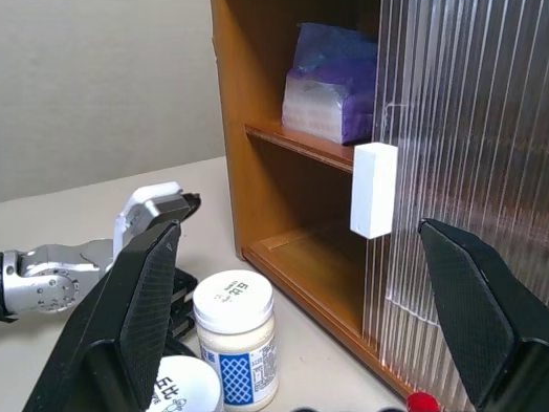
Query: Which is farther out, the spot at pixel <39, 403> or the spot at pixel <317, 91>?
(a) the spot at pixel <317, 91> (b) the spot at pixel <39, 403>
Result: (a)
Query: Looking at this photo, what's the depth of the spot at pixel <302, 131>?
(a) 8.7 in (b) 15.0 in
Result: (b)
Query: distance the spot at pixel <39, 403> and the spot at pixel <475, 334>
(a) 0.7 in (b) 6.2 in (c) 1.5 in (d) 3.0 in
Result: (d)
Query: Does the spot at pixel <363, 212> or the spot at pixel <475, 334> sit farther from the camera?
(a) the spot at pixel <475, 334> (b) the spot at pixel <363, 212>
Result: (b)
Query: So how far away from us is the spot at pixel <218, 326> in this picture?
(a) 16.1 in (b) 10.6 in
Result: (b)
